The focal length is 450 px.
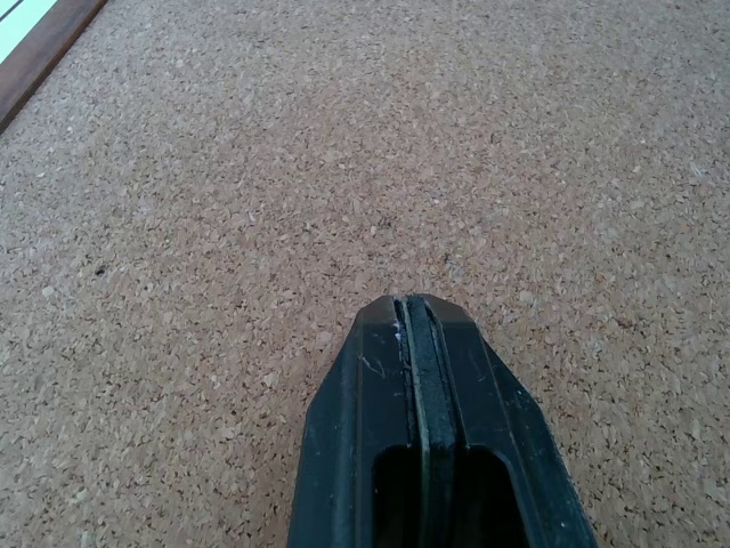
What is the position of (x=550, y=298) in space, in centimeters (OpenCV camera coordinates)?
(4.6, 0.5, 11.1)

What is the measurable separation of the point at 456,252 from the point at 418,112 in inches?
2.23

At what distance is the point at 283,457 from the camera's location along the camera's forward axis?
0.307 feet

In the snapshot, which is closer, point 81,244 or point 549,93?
point 81,244

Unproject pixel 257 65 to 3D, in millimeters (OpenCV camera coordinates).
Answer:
(-39, -76, 161)

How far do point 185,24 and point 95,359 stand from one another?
13.9 cm

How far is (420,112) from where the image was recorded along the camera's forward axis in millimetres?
148

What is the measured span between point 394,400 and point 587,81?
0.141 m

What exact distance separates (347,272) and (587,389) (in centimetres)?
6.3

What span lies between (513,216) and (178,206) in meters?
0.095

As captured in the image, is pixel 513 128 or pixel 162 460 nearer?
pixel 162 460

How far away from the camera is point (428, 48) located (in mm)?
165

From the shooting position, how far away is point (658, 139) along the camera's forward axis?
13.7cm

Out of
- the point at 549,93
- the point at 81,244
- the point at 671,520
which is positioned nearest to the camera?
the point at 671,520

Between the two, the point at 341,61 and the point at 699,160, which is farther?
the point at 341,61

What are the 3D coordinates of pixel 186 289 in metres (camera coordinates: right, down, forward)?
(-0.046, 0.003, 0.115)

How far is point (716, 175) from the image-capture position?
0.129 meters

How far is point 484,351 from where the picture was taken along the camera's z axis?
7.2 cm

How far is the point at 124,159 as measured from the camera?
0.460 feet

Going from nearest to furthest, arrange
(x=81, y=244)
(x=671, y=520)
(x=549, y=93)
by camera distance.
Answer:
(x=671, y=520), (x=81, y=244), (x=549, y=93)

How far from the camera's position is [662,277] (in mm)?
113

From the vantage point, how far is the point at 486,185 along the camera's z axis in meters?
0.130

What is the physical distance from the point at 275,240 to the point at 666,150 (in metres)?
0.120
